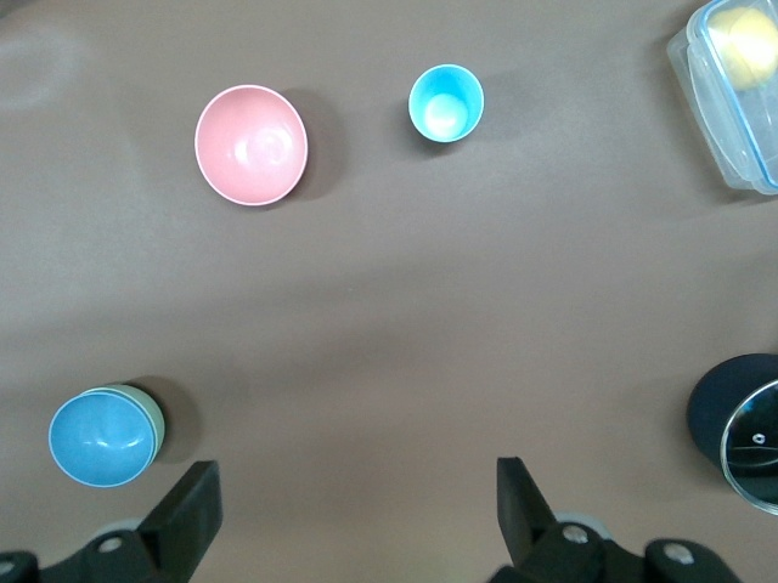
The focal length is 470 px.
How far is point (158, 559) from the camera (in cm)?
11.1
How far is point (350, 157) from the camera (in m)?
0.585
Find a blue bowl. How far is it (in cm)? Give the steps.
Location: (102, 439)
Endpoints: (65, 403), (136, 474)
Span in the image = √((136 - 65)² + (474 - 403)²) = 100 px
Physical span ≈ 13.7 cm
Depth = focal length × physical span / span in the image = 470 × 13.7 / 100 = 64.4 cm
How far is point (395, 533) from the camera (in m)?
0.681
